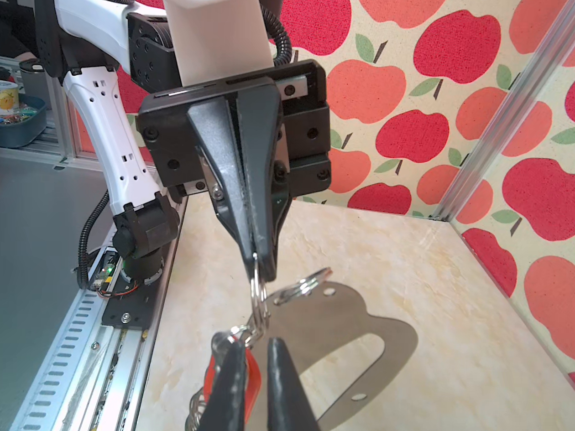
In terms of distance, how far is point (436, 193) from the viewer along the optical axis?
0.923 metres

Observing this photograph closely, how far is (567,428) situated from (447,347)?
0.174 meters

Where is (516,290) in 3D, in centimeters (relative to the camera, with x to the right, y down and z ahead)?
(49.8, 14.8, 75.4)

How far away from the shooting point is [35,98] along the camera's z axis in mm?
715

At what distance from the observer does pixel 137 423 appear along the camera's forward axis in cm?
38.2

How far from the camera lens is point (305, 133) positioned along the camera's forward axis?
0.563 ft

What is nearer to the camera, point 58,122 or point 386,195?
point 58,122

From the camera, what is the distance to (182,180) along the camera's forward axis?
17.3 centimetres

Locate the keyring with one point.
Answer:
(302, 288)

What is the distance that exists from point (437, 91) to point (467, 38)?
0.112m

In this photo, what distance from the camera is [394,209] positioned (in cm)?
94.0

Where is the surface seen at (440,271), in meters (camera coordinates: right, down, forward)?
(0.335, 0.111, 0.744)

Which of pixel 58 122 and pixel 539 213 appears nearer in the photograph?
pixel 58 122

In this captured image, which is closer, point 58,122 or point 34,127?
point 58,122

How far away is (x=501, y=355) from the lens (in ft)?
2.027

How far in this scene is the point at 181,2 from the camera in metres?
0.112

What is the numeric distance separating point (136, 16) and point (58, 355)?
414 millimetres

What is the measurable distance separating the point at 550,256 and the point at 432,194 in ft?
0.955
